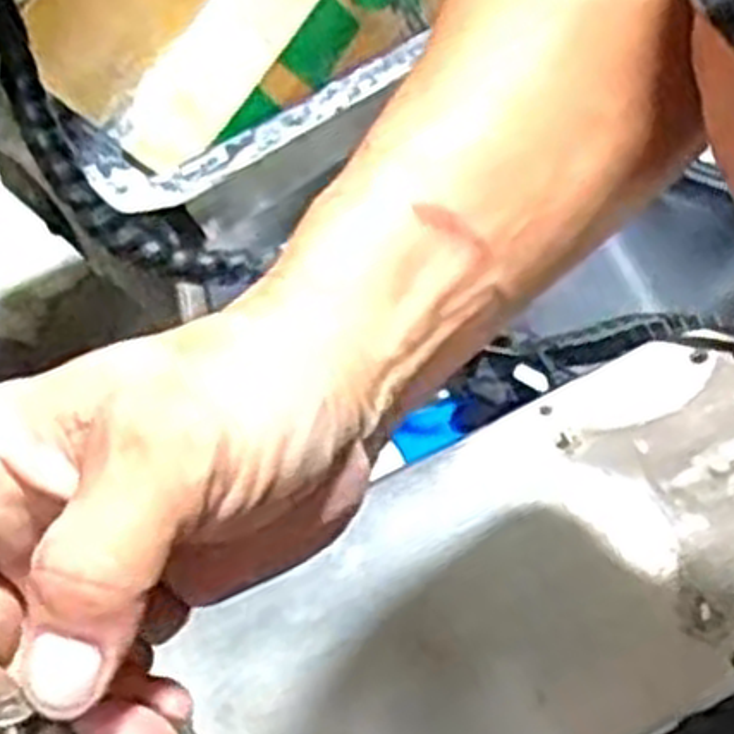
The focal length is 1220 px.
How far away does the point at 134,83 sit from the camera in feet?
2.70

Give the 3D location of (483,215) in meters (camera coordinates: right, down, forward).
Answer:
(0.034, -0.042, 0.348)

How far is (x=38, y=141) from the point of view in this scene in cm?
60.0

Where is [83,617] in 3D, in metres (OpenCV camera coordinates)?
(-0.061, 0.055, 0.265)

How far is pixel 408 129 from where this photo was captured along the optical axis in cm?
35.0

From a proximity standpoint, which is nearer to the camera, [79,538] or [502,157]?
[79,538]

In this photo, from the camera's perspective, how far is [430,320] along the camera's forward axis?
0.34 m

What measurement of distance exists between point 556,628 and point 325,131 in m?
0.30

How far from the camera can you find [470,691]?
64.0 cm

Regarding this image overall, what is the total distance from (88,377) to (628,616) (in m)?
0.43

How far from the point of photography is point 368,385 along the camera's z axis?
0.33 metres

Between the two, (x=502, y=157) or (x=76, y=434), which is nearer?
(x=76, y=434)

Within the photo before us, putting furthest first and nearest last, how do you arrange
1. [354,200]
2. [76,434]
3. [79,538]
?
[354,200], [76,434], [79,538]

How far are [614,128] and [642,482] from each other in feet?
1.25

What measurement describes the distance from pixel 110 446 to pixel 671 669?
1.421 feet

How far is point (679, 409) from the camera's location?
0.74 metres

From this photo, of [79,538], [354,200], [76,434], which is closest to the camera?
[79,538]

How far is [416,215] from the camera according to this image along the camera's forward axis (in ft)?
1.11

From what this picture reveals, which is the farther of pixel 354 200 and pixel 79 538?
pixel 354 200

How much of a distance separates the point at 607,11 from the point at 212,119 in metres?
0.48

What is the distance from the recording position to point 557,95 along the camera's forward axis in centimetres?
35.7

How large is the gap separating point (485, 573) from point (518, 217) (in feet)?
1.22

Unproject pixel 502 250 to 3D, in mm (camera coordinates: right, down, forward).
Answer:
(40, -33, 352)
